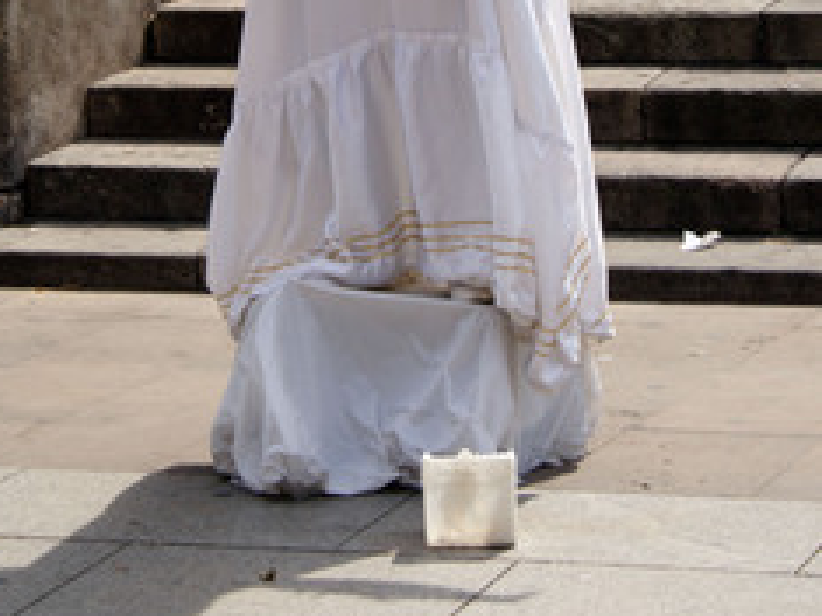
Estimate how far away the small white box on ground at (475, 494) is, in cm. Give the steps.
Endpoints: (465, 450), (465, 550)
Physical size ≈ 18.1 cm
Size in the image = 550 − 450 = 100 px
Focal length ≈ 3010 px
Distance from the camera = focal length × physical size ÷ size in the image = 3010 × 18.1 ÷ 100 = 544.8 cm
